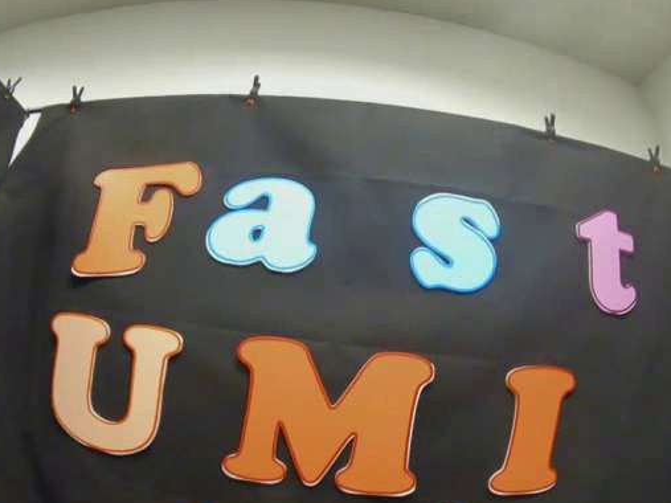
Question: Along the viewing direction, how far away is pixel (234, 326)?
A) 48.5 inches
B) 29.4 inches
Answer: B) 29.4 inches

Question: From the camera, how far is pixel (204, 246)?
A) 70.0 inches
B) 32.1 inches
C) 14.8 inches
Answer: B) 32.1 inches

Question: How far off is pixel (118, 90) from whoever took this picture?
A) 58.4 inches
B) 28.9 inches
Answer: A) 58.4 inches

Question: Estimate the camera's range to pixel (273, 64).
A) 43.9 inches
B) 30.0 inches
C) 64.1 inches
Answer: C) 64.1 inches

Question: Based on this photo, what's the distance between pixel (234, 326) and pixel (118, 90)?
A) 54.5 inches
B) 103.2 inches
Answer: A) 54.5 inches

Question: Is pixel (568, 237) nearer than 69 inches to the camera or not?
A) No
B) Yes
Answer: B) Yes

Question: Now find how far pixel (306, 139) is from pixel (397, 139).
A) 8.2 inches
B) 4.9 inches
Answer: A) 8.2 inches

